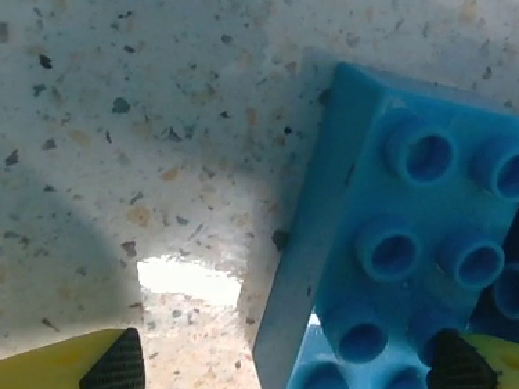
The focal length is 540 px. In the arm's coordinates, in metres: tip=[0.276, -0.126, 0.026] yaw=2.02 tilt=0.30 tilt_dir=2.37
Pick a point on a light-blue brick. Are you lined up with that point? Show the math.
Light-blue brick: at (393, 244)
Where the gripper would land: (289, 357)
Offset right in the image ≈ 0.015 m
Offset up in the image ≈ 0.023 m
Image right, in the arm's axes = (cos(yaw), sin(yaw)) = (cos(2.02), sin(2.02)) = (-0.434, 0.901)
Image up, in the arm's axes = (-sin(yaw), cos(yaw)) = (-0.901, -0.434)
Move = offset right * image right + offset up * image up = 0.015 * (-0.434, 0.901) + 0.023 * (-0.901, -0.434) = (-0.027, 0.004) m
Target = tip + move = (0.276, -0.126) + (-0.027, 0.004) = (0.249, -0.122) m
Length of the move = sqrt((-0.027)^2 + 0.004^2) = 0.027 m
Lined up (within 0.02 m)? 0.027 >= 0.02, so no
